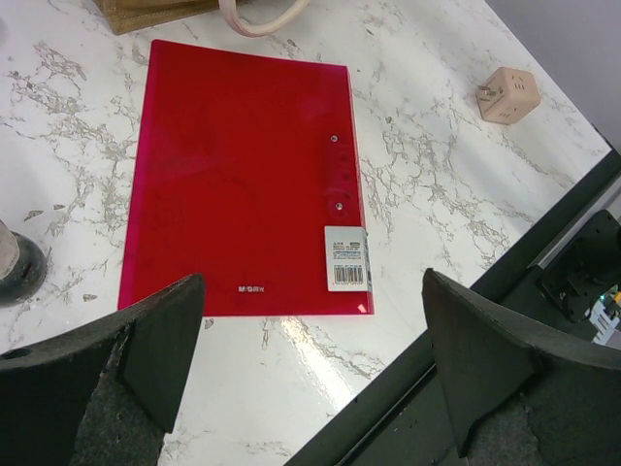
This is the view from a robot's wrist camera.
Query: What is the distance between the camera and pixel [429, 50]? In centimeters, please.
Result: 57.3
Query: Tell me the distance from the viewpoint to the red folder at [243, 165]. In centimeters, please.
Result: 41.0
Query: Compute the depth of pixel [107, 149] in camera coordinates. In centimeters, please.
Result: 37.5
